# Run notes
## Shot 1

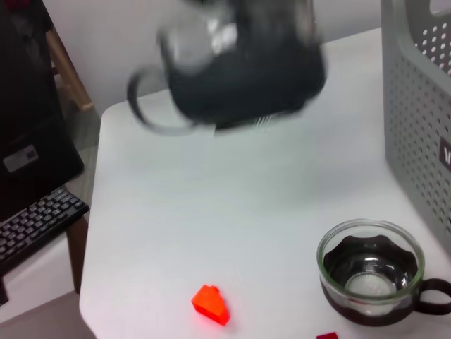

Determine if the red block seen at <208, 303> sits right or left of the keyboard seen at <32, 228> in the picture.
Right

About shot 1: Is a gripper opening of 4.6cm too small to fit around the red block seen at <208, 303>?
No

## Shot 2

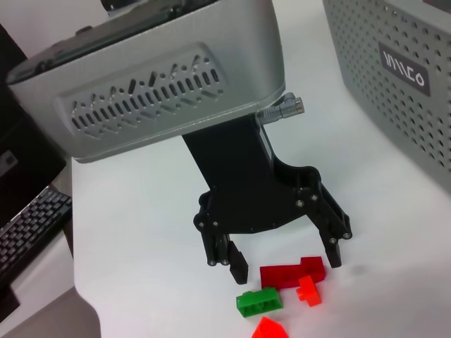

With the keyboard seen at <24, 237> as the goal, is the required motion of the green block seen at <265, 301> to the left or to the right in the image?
Left

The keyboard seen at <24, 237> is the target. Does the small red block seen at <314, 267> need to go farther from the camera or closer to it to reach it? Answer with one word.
Farther

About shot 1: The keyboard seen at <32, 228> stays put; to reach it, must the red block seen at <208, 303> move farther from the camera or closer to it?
Farther

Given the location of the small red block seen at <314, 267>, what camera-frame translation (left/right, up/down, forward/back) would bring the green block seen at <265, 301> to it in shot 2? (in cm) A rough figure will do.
4cm right / 2cm up / 1cm forward

